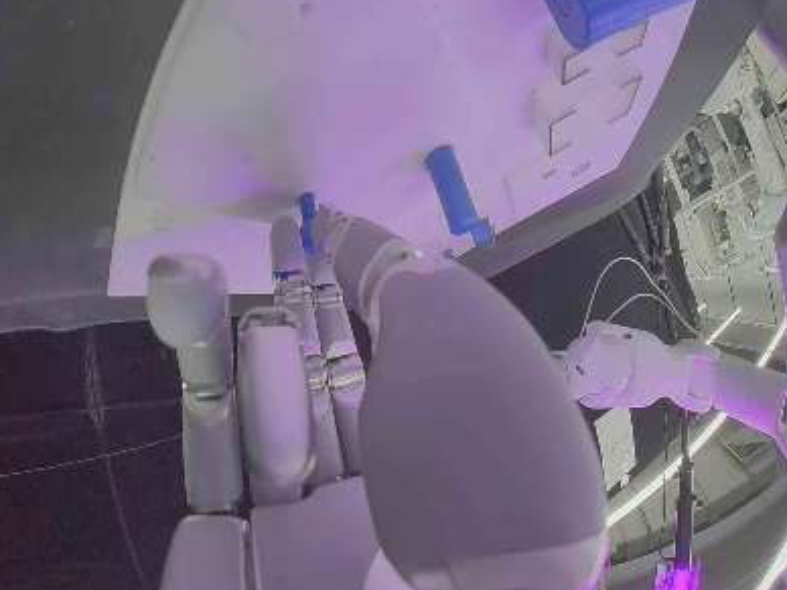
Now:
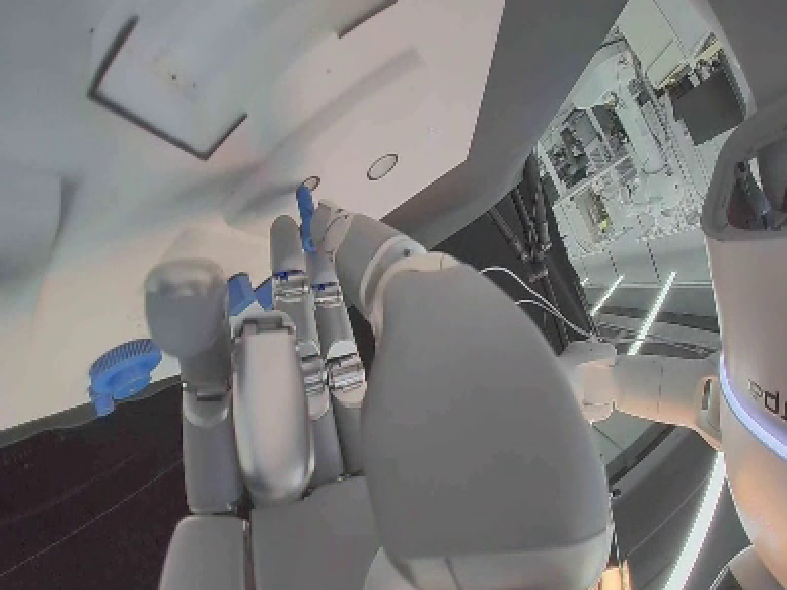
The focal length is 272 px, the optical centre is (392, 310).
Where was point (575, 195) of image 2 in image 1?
[698, 208]
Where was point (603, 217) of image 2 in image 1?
[725, 238]
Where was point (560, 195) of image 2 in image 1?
[683, 206]
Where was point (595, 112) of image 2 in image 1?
[720, 119]
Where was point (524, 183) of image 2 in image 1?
[650, 188]
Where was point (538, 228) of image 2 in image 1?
[661, 233]
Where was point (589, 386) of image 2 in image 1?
[693, 377]
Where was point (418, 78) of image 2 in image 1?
[611, 126]
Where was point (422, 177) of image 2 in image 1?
[589, 177]
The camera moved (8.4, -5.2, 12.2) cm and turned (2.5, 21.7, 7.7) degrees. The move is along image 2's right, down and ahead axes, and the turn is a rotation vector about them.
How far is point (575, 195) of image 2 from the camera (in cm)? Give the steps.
Same point in image 1: (698, 208)
Lens distortion: too large to triangulate
Depth by eye ≈ 304.9 cm
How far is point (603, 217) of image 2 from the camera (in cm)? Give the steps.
Same point in image 1: (725, 238)
Lens distortion: too large to triangulate
Depth by eye ≈ 297.8 cm
